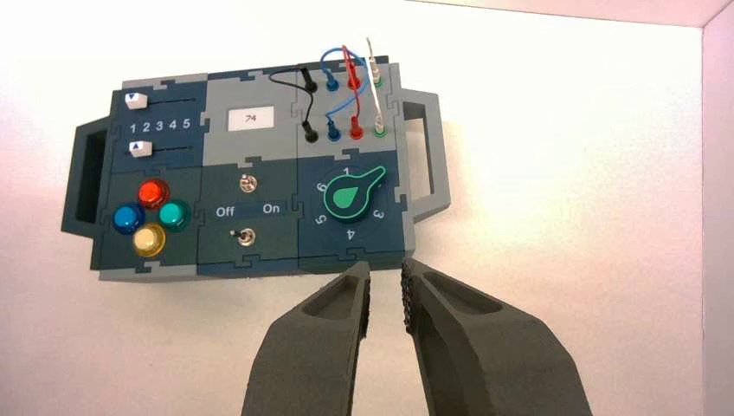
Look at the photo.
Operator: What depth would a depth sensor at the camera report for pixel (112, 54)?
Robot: ~52.4 cm.
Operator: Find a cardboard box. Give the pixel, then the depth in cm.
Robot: Cardboard box not found.
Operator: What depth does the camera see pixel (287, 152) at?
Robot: ~37.3 cm.
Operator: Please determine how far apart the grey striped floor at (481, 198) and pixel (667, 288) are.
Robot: No grey striped floor visible.
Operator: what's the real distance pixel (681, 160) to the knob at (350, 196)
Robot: ~39.5 cm.
